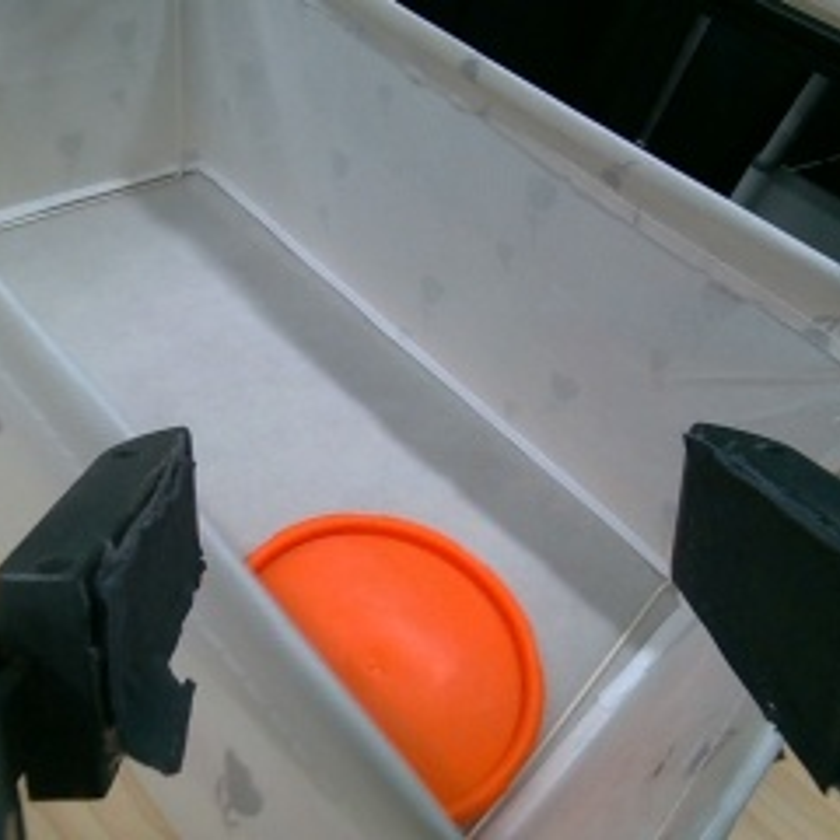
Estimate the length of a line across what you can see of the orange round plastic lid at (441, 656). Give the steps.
Actual size ≈ 14.3 cm
Endpoints: (327, 515), (523, 757)
Size in pixels = √((523 − 327)² + (757 − 515)²) = 311 px
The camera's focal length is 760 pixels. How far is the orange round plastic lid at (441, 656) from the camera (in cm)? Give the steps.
Depth = focal length × actual size / size in pixels = 760 × 14.3 / 311 = 34.9 cm
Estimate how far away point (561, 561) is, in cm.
41.5
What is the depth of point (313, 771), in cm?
16.0
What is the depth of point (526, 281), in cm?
41.9
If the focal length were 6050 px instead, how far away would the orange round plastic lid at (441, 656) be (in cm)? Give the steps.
Depth = focal length × actual size / size in pixels = 6050 × 14.3 / 311 = 278.2 cm
